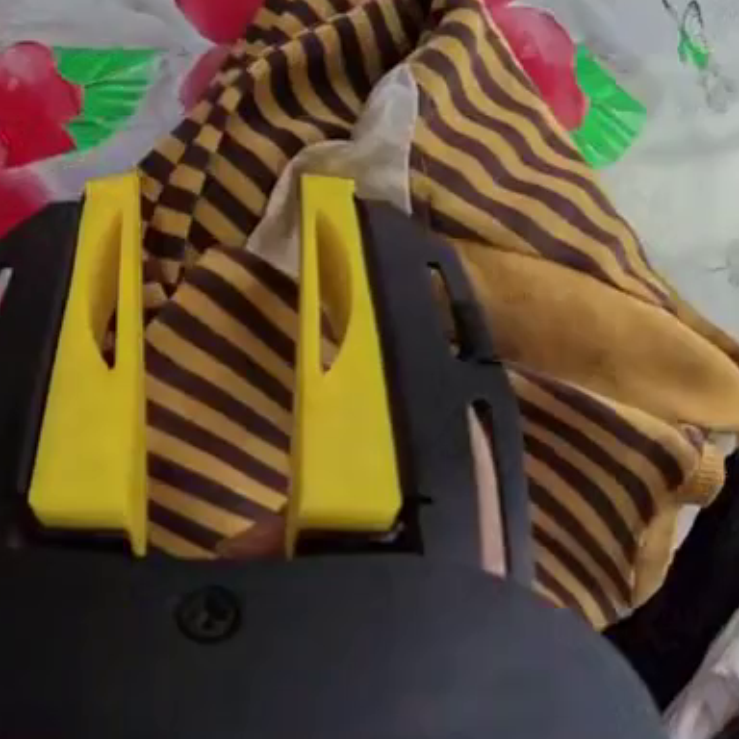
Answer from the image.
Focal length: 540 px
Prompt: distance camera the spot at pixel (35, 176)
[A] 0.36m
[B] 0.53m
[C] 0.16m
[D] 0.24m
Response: [C]

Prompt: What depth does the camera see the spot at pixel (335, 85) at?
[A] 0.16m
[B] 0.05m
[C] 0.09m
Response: [A]

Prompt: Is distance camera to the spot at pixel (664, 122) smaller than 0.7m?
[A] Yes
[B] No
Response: [A]

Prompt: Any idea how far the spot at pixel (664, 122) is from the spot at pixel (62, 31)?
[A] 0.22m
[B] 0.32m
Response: [B]

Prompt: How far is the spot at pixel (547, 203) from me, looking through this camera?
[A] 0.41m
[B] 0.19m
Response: [B]

